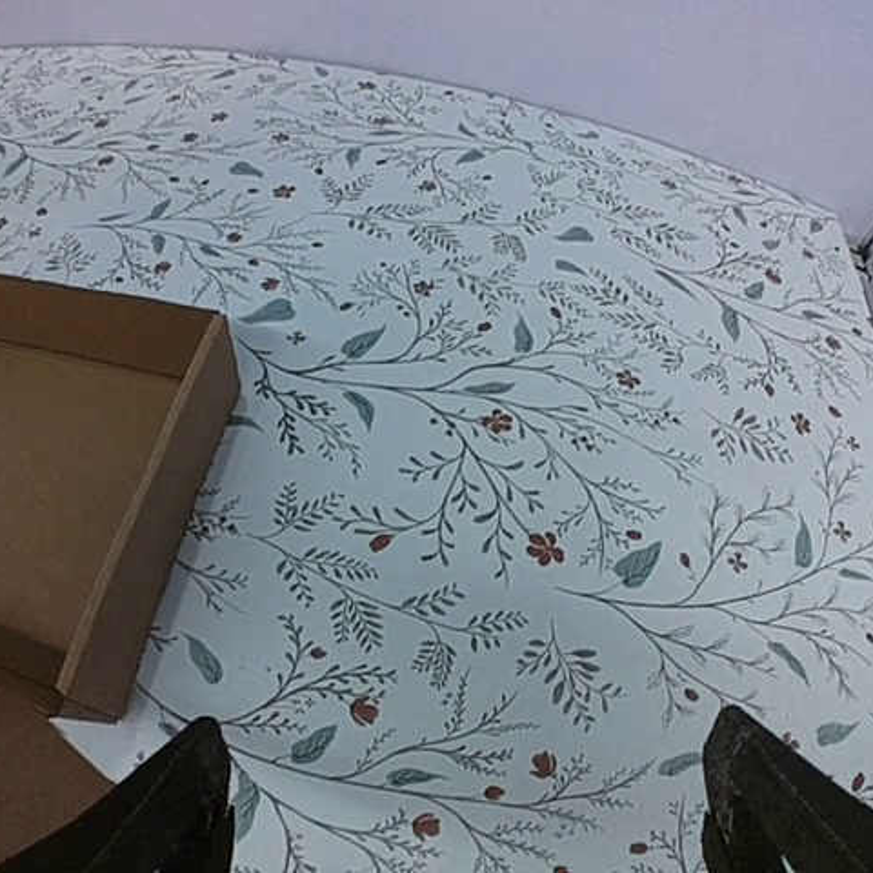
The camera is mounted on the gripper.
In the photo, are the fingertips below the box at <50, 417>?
Yes.
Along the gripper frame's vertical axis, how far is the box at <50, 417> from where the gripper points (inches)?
Go 1.1 in down.
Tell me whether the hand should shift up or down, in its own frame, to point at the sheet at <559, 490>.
Move down.
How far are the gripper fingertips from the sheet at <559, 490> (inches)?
I estimate 9.1 in.
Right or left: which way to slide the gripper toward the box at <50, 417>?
Left.
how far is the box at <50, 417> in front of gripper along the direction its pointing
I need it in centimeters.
Around 20.9 cm forward.
